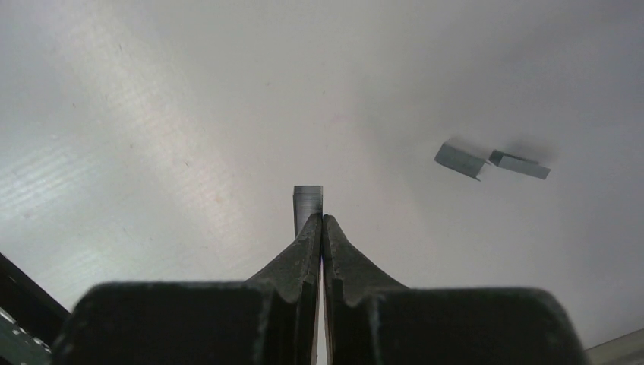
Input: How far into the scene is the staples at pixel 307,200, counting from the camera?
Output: 139 millimeters
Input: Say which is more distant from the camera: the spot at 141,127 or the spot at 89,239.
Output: the spot at 89,239
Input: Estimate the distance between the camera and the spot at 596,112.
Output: 203 millimeters
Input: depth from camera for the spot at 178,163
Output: 209 millimeters
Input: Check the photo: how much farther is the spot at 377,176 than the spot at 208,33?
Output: 39 millimeters
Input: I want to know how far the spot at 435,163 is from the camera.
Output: 215 millimeters
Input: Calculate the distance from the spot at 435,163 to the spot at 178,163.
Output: 167 millimeters
